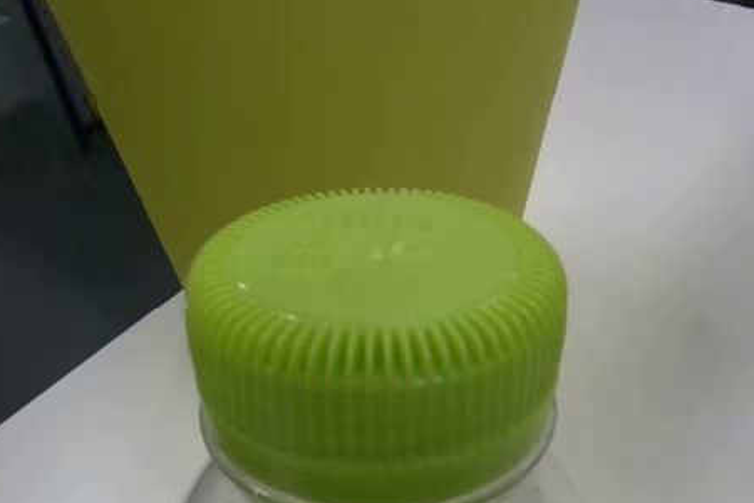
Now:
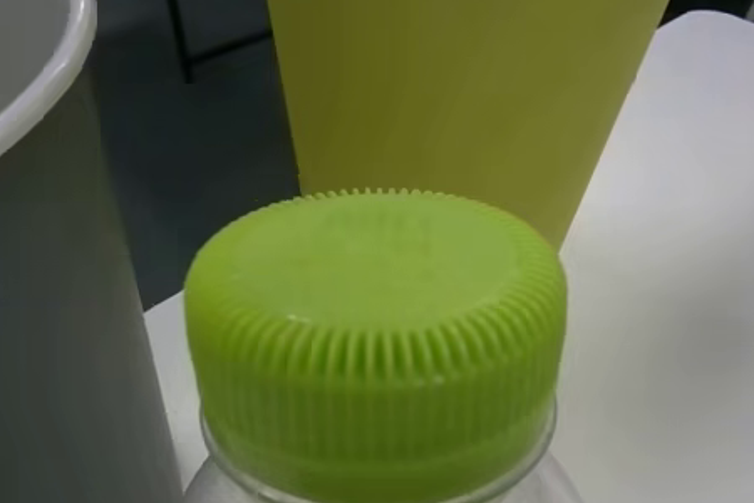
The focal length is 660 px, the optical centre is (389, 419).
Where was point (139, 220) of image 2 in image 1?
[51, 305]
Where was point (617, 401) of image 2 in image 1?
[625, 449]
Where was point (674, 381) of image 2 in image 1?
[690, 408]
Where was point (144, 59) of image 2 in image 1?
[37, 139]
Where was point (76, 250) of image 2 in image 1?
out of view
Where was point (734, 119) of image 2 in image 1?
[675, 89]
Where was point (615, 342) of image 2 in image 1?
[605, 371]
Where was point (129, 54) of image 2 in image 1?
[20, 136]
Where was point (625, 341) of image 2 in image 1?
[617, 366]
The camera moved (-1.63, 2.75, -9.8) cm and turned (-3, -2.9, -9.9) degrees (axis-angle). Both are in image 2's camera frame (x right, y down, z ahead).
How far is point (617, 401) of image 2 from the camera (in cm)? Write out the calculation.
In image 1: (625, 449)
Lens distortion: small
Without the rotation = (625, 449) rotated by (3, 2.9, 9.9) degrees = (657, 459)
Disparity in y = 459 − 401 = 58 px
Pixels from centre = 459 − 419 = 40 px
Depth = (focal length × move down − pixels from centre × move ahead) ÷ disparity = (660 × 2.75 − 40 × (-9.8)) ÷ 58 = (1815 − (-392)) ÷ 58 = 2207 ÷ 58 = 38.1 cm
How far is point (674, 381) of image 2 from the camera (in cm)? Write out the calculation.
In image 1: (690, 408)
Lens distortion: small
Without the rotation = (690, 408) rotated by (3, 2.9, 9.9) degrees = (732, 429)
Disparity in x = 732 − 674 = 58 px
Pixels from centre = 732 − 389 = 343 px
Depth = (focal length × move right − pixels from centre × move ahead) ÷ disparity = (660 × (-1.63) − 343 × (-9.8)) ÷ 58 = (-1075.8 − (-3361.4)) ÷ 58 = 2285.6 ÷ 58 = 39.4 cm
